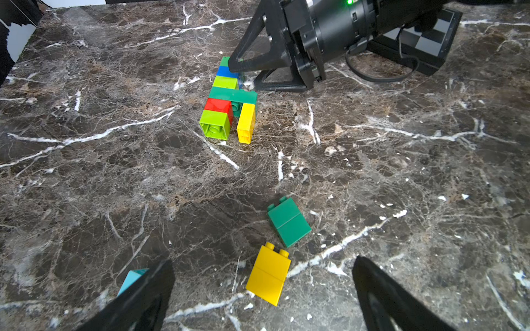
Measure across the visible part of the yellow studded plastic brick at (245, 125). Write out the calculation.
True span: about 4.9 cm
Edge pixels: (242, 142), (250, 104)
Apparent span = sqrt((250 - 242)^2 + (142 - 104)^2) = 39 px
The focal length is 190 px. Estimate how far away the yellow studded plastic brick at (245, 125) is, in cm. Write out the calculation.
Distance = focal length * true span / apparent span = 190 * 4.9 / 39 = 23.9 cm
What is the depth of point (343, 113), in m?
0.274
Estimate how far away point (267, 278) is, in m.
0.175
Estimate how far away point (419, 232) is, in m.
0.206
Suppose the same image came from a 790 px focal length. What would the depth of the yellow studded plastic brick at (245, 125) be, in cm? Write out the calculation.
Distance = focal length * true span / apparent span = 790 * 4.9 / 39 = 99.3 cm
